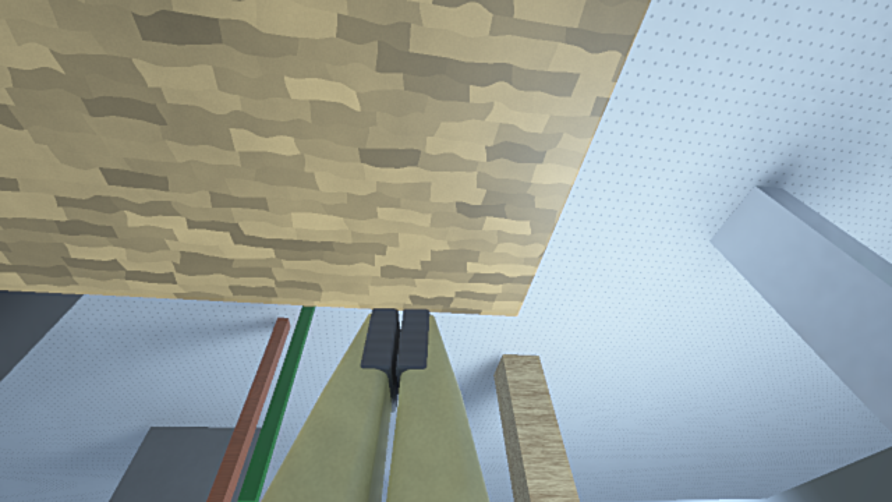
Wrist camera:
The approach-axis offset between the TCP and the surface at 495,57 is 12 cm.
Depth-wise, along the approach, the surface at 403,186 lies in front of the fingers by 12 cm.
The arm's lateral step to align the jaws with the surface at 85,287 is 23 cm to the left.
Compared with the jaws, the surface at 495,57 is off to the right.
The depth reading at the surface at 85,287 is 24 cm.
